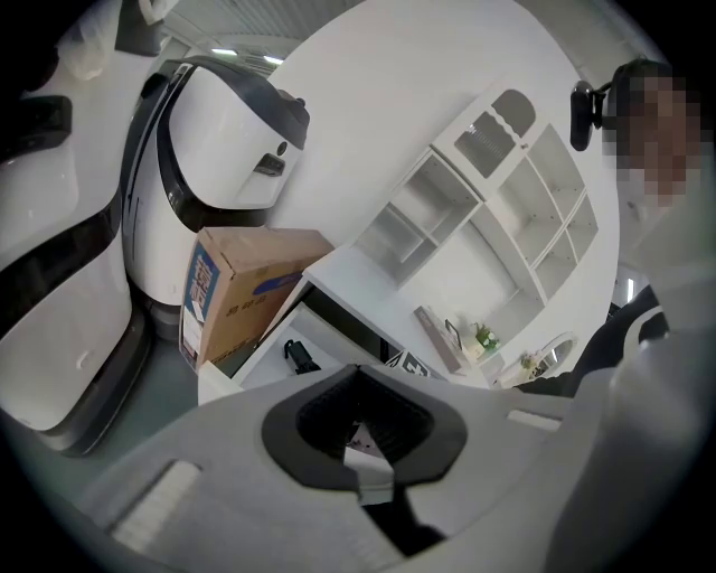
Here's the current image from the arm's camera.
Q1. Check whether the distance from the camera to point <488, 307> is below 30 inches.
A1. nope

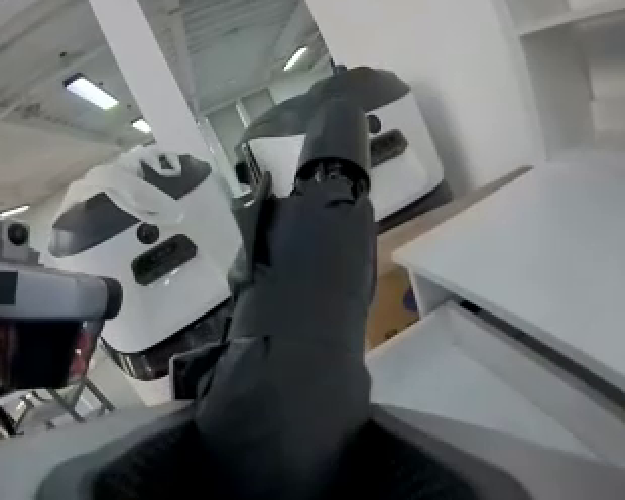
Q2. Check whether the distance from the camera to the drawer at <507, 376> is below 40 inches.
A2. yep

